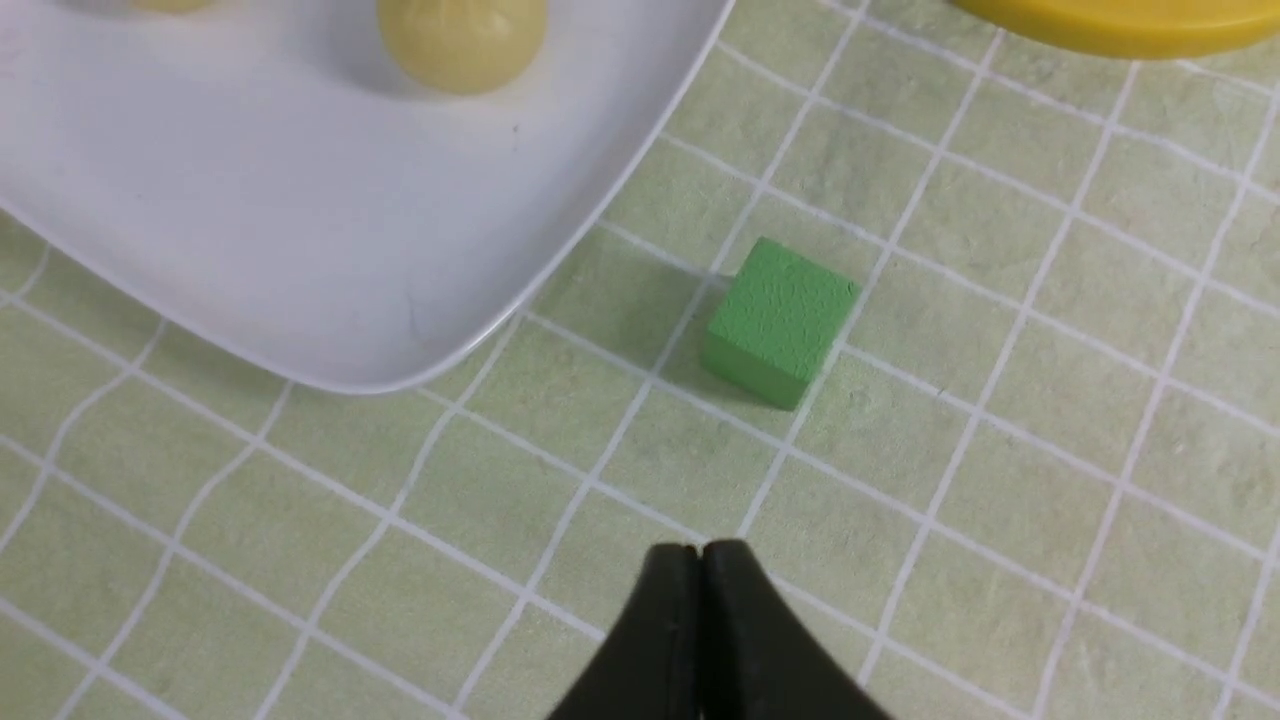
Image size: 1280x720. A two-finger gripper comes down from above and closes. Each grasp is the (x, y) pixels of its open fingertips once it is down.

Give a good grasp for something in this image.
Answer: [[693, 297], [851, 381]]

